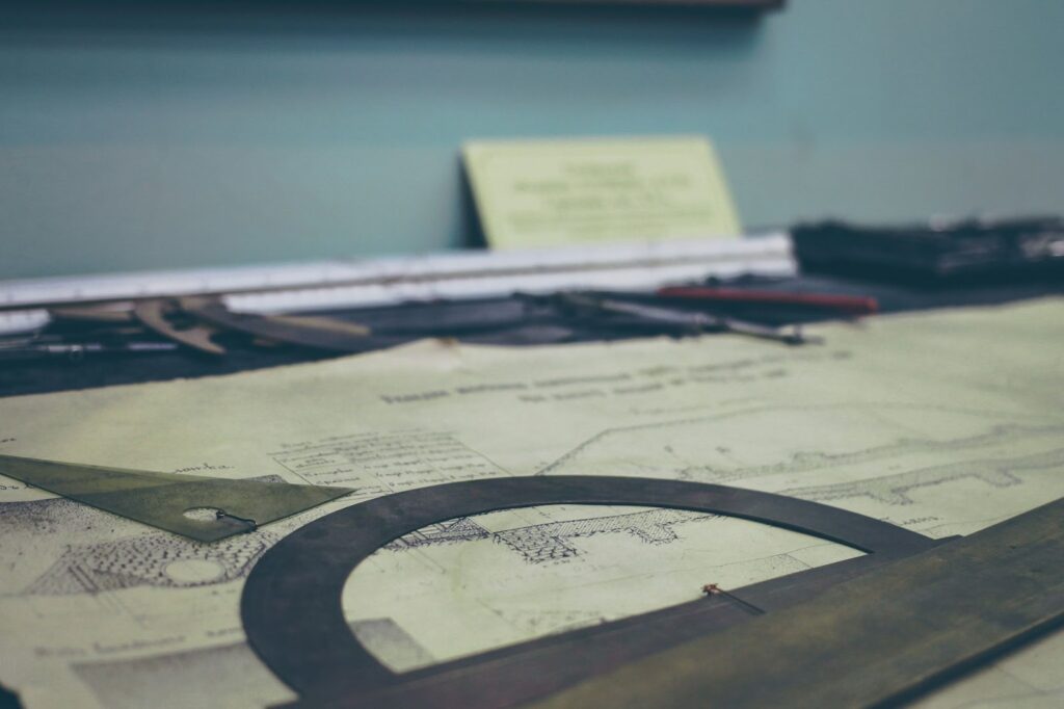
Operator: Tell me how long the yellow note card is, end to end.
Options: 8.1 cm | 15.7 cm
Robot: 15.7 cm
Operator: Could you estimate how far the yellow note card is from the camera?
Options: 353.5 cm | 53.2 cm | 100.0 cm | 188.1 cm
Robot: 100.0 cm
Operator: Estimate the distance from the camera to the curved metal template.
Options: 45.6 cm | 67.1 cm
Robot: 45.6 cm
